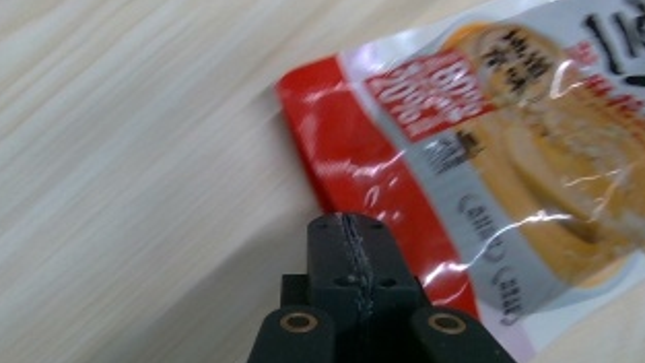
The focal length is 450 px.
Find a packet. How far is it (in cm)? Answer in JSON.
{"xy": [522, 128], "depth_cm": 13.4}
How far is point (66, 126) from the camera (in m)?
0.115
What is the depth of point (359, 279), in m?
0.078
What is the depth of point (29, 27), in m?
0.119
